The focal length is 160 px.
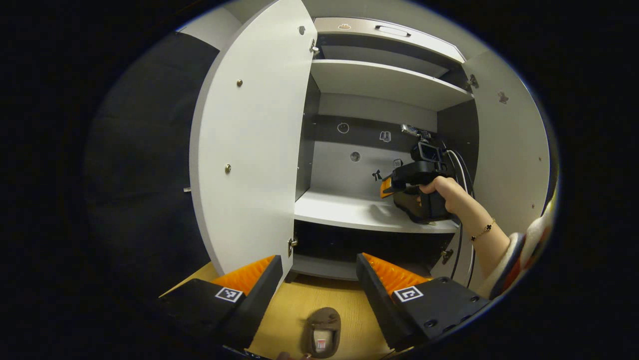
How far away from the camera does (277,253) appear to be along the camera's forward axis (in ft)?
0.961

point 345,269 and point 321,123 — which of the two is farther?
point 321,123

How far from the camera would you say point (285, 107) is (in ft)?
0.770

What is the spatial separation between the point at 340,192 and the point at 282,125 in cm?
41.5

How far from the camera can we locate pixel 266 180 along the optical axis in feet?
0.731

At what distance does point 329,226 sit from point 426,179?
491mm

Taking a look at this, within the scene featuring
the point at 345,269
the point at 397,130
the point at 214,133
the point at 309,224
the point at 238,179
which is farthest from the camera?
the point at 309,224

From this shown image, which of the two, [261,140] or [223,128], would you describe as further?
[261,140]

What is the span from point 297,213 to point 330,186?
0.937 ft

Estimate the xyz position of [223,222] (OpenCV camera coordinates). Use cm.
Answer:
(-9.8, 4.5, 14.0)

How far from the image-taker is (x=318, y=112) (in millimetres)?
563

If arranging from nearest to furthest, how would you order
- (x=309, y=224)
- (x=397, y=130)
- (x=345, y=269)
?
(x=345, y=269), (x=397, y=130), (x=309, y=224)

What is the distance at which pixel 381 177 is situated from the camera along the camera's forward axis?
58.2 cm

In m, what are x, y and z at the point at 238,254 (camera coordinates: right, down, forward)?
(-0.101, 0.102, 0.164)

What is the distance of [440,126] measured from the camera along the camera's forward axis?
18.12 inches

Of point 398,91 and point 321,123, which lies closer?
point 398,91

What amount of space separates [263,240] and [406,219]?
1.171ft

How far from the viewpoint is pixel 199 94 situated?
0.083 m

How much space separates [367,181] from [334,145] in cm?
20.1

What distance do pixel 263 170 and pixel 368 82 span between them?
45.8 centimetres

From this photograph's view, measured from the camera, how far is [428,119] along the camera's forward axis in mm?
487

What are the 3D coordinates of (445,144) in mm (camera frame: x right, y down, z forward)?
(463, -161, 434)

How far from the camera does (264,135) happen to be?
0.639 ft
